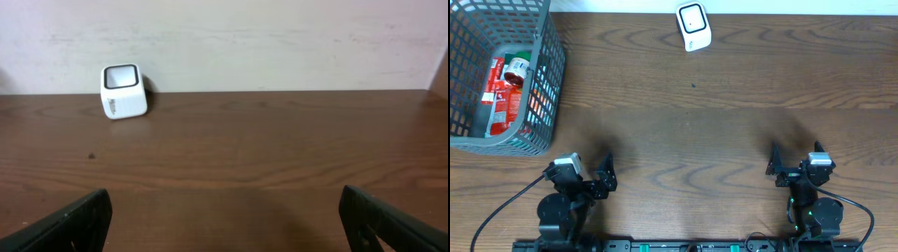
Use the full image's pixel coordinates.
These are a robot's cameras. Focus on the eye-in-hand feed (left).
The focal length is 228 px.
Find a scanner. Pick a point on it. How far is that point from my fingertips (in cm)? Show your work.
Where the fingertips would meet: at (221, 208), depth ≈ 9.5 cm
Scanner: at (124, 92), depth ≈ 47.5 cm
Forward = object depth - fingertip depth = 47.5 - 9.5 = 38.0 cm
Right of the fingertips ≈ -20.5 cm
Down from the fingertips ≈ -10.4 cm
Straight-line distance = sqrt(forward^2 + right^2 + down^2) = sqrt(38.0^2 + (-20.5)^2 + (-10.4)^2) = 44.4 cm
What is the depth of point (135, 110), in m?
0.495
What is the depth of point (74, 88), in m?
0.618
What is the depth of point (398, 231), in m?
0.064
